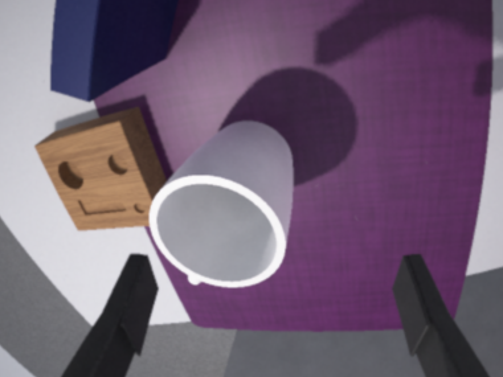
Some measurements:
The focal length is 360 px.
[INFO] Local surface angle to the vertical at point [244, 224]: 6°
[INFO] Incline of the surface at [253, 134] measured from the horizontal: 83°
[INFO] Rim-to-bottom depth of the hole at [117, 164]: 0.007 metres
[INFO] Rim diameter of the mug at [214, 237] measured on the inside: 0.068 metres
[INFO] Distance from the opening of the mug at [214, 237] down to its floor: 0.088 metres
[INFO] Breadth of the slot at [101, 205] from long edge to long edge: 0.015 metres
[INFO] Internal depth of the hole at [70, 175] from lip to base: 0.013 metres
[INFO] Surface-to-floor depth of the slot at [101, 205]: 0.003 metres
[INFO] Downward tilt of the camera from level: 55°
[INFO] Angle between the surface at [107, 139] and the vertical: 90°
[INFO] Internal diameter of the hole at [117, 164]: 0.018 metres
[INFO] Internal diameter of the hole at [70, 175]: 0.027 metres
